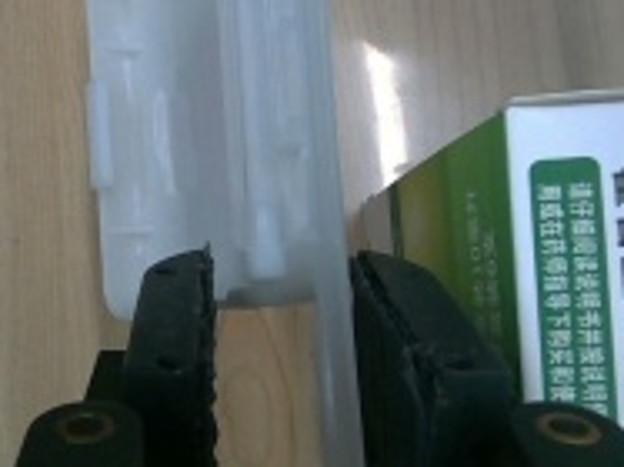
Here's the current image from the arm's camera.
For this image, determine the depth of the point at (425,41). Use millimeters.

194 millimetres

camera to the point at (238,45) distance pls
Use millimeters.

82 millimetres

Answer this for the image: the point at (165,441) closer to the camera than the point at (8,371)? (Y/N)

Y

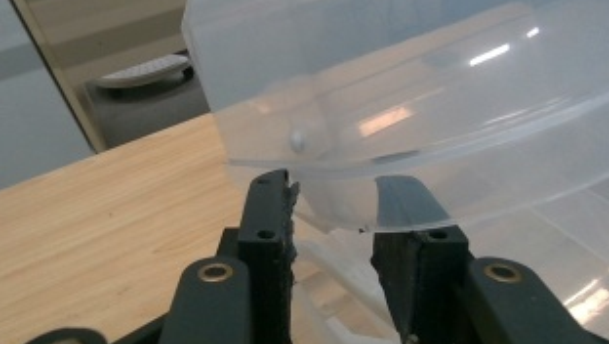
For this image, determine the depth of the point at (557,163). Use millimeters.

84 millimetres

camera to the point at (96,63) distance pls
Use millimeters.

1298 millimetres

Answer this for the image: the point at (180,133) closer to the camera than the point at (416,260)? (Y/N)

N

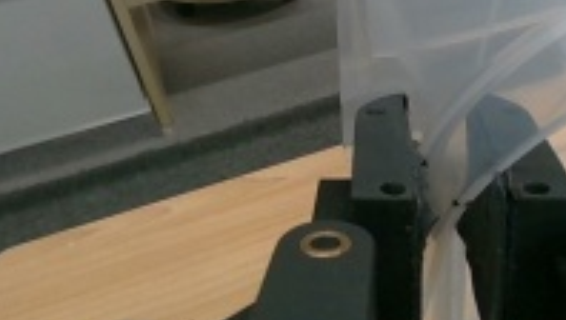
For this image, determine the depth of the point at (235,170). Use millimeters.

1411 millimetres

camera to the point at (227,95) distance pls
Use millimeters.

1626 millimetres

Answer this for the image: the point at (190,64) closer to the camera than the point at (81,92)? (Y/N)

N

